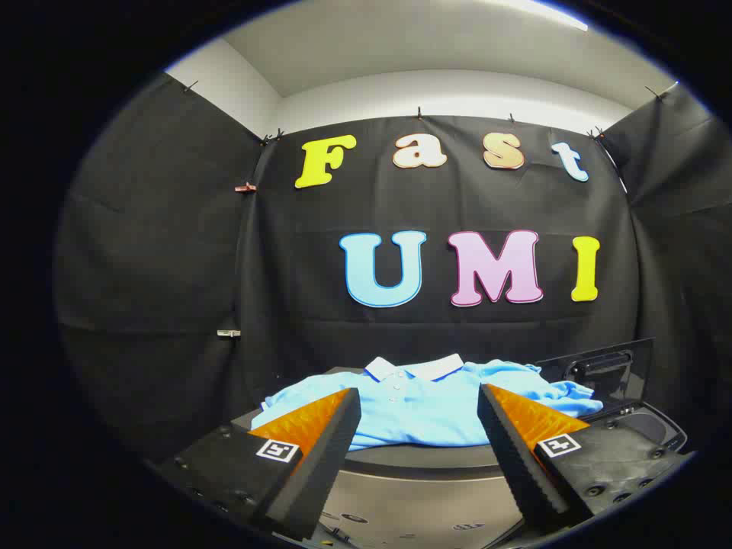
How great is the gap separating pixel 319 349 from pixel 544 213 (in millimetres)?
1088

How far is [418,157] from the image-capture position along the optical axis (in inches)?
36.96

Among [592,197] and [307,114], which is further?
[307,114]

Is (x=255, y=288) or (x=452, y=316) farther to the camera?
(x=255, y=288)

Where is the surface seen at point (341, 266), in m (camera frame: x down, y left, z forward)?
(-0.035, 0.095, 0.940)

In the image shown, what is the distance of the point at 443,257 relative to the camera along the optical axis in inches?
33.79

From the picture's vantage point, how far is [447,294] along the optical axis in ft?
2.741

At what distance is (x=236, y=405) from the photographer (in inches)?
33.38

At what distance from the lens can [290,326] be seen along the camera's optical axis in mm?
962

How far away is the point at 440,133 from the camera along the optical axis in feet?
3.075

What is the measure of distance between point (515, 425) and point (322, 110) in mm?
1590

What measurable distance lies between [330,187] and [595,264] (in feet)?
3.860

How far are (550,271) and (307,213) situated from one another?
1003 mm

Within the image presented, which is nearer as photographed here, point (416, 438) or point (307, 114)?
point (416, 438)

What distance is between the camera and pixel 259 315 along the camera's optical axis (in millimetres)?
978

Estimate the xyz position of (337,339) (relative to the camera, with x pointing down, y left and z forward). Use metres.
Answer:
(0.277, 0.115, 0.910)

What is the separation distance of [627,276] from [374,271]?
1.115 metres

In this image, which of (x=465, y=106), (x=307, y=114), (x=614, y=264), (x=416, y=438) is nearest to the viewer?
(x=416, y=438)

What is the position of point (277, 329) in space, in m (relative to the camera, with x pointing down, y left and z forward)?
(0.250, 0.378, 0.975)

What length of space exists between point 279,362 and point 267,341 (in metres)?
0.110

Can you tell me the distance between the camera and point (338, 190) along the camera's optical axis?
0.989 metres

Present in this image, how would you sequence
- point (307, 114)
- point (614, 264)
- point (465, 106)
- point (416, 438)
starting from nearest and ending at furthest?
point (416, 438) < point (614, 264) < point (465, 106) < point (307, 114)

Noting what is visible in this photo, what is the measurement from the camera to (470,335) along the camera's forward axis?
0.794 meters
